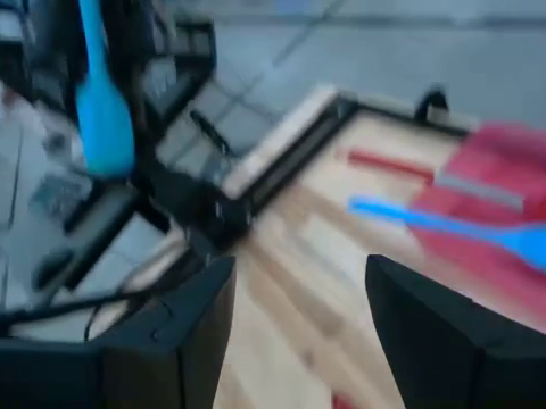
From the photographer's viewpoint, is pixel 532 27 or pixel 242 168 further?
pixel 532 27

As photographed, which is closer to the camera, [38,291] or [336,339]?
[336,339]

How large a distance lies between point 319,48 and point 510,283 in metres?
2.812

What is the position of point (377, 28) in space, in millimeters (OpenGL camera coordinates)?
(742, 1255, -2631)

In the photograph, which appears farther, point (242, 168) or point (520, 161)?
point (242, 168)

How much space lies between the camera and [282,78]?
291.0cm

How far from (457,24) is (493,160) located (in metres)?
2.122

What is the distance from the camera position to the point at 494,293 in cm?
42.3

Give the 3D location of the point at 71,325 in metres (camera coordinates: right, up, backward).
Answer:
(-0.415, -0.249, -0.744)

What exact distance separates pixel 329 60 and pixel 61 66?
2677mm

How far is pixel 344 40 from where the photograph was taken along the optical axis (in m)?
2.787

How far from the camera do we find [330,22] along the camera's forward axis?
308.9 cm

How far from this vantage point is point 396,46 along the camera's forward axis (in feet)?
7.847

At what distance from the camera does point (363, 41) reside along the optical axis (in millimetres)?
2633

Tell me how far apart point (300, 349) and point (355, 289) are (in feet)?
0.369

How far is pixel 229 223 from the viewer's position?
69.0 centimetres

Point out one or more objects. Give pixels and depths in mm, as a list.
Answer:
- blue spoon (495, 235): 426 mm

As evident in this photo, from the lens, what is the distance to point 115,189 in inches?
38.19
